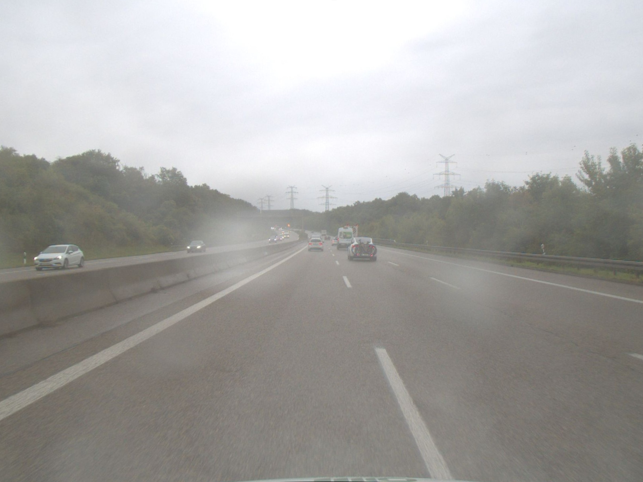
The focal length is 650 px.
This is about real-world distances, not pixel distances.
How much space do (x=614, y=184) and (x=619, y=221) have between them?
1.86 metres

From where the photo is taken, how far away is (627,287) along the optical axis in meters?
21.7

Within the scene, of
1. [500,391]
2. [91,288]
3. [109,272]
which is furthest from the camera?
[109,272]

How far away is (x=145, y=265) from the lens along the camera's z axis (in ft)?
59.8

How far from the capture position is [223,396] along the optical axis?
638cm

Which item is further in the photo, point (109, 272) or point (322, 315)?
point (109, 272)

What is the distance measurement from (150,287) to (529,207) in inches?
1761

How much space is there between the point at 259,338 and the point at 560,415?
17.7ft

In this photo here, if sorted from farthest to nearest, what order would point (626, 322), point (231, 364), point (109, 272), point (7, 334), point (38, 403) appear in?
point (109, 272) > point (626, 322) > point (7, 334) > point (231, 364) > point (38, 403)

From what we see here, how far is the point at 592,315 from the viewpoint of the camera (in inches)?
543

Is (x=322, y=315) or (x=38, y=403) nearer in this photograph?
(x=38, y=403)

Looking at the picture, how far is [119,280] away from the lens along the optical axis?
15916mm

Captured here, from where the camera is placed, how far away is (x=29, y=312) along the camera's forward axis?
11.0 meters

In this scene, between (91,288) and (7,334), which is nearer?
(7,334)

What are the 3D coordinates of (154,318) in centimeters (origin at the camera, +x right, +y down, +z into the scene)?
(-325, 145, 1269)

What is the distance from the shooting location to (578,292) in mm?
19173

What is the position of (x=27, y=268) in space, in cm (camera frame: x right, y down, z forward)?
(-2206, 195, 4904)

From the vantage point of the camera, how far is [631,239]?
32.5 m

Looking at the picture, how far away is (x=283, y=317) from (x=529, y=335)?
480 centimetres

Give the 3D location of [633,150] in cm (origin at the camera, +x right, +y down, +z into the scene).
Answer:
(1667, -458, 3432)

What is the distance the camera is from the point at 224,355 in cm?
867

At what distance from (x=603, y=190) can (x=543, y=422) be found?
34.4 m

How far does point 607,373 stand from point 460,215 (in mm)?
67784
